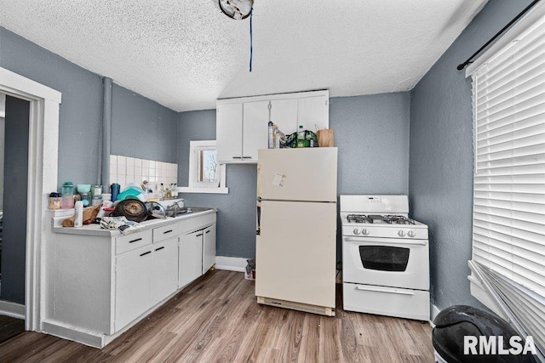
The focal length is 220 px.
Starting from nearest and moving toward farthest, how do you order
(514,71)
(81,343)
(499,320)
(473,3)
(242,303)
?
(499,320)
(514,71)
(473,3)
(81,343)
(242,303)

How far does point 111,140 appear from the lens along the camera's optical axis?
2.40 m

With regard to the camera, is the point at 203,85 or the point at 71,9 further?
the point at 203,85

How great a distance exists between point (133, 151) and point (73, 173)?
743mm

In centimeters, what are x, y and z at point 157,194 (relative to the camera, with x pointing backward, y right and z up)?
(-305, -157, -18)

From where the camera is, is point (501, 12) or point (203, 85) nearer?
point (501, 12)

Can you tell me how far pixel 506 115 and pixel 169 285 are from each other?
9.52 ft

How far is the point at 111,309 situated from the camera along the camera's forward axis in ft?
5.51

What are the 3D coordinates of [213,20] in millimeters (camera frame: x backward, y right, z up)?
(-1506, -401, 1091)

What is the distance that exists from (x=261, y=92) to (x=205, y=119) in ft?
3.52

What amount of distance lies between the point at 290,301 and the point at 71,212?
2.13 m

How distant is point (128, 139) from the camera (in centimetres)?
263

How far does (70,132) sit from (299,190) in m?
2.15

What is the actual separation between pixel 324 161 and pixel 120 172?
2.26 metres

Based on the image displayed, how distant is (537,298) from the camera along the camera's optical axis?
962 mm

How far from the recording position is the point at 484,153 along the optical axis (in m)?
1.35

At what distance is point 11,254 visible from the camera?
2.03 metres

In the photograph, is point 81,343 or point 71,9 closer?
point 71,9

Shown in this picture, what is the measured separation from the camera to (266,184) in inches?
88.7

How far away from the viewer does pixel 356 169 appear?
281 centimetres

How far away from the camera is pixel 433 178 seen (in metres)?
2.05

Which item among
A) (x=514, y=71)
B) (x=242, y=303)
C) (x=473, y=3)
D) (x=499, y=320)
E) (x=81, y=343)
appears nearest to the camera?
(x=499, y=320)

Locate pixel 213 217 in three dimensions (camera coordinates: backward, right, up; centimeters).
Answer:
(-314, -84, -51)
